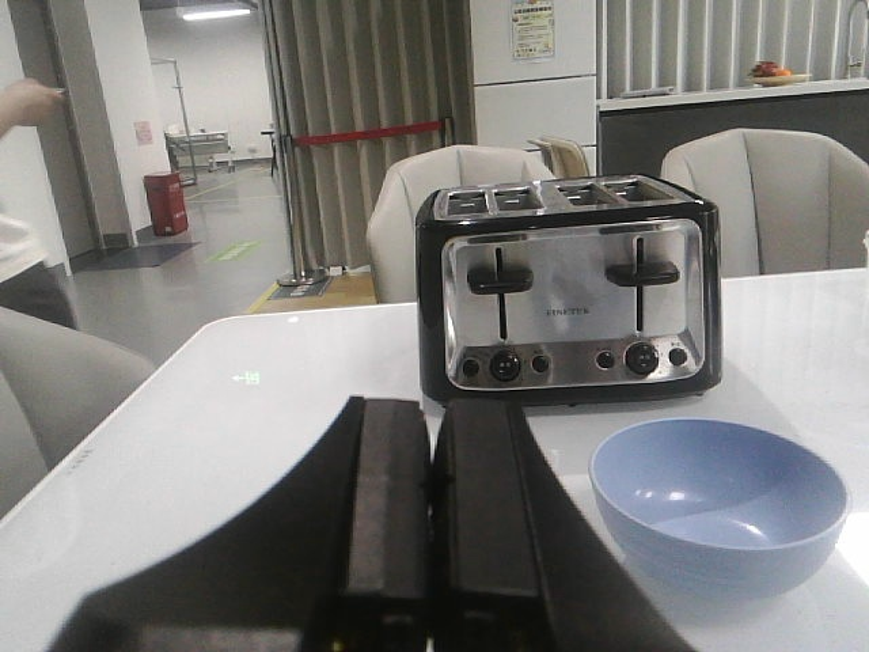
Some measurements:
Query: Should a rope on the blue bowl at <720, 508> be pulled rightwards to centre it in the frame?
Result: no
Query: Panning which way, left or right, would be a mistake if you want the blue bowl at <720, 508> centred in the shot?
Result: left
